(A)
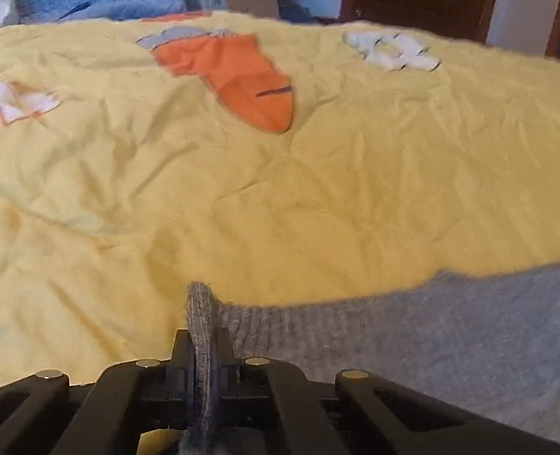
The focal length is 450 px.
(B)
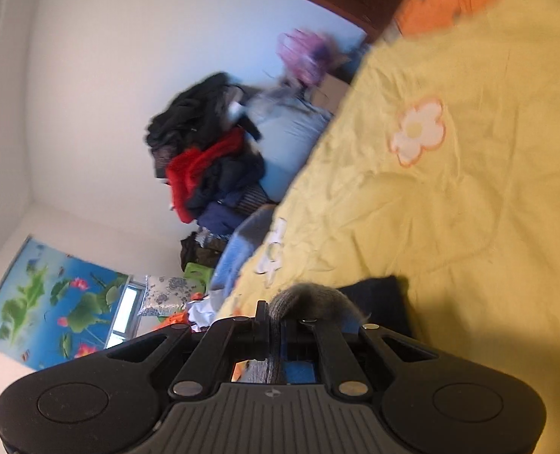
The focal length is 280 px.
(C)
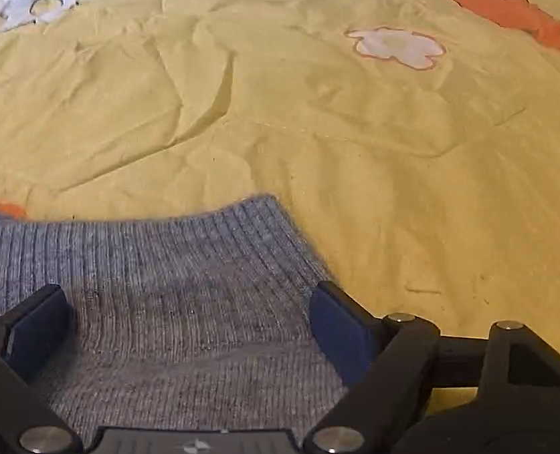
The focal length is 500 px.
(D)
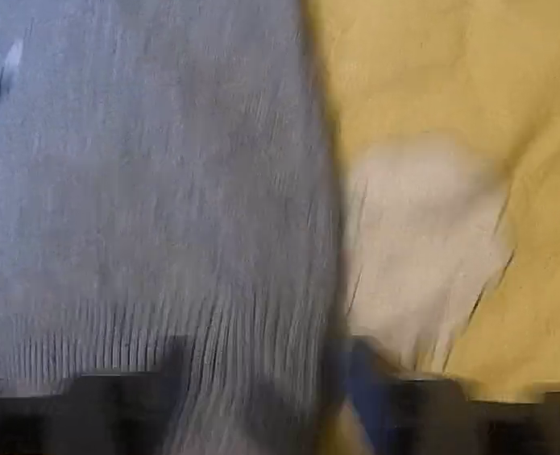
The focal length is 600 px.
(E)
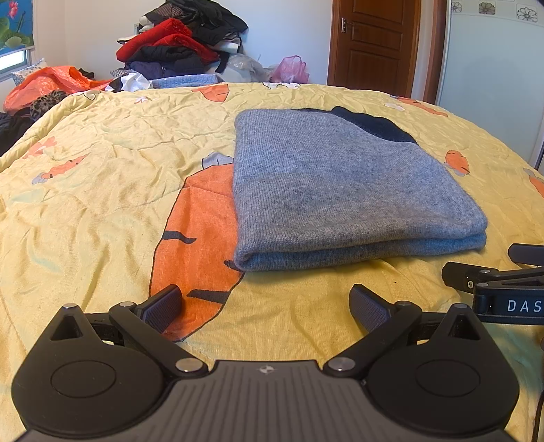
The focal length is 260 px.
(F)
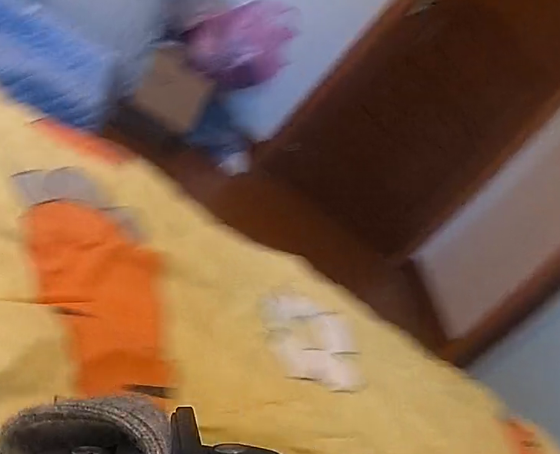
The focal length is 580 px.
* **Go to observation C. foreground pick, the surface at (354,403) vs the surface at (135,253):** The surface at (354,403)
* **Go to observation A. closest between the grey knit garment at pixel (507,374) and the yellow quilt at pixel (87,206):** The grey knit garment
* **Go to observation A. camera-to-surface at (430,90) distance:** 351 millimetres
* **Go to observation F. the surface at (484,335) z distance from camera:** 1425 millimetres
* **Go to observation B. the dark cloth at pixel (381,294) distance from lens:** 178 millimetres
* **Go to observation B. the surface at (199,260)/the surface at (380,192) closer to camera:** The surface at (380,192)
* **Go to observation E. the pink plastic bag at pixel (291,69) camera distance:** 1798 millimetres
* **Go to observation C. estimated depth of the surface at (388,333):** 110 millimetres
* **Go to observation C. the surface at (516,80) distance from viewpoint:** 272 millimetres
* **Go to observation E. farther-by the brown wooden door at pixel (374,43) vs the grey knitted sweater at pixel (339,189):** 1669 millimetres
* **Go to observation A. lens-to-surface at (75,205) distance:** 201 millimetres
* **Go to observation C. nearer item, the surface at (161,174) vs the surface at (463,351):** The surface at (463,351)
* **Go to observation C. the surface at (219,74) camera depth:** 265 millimetres
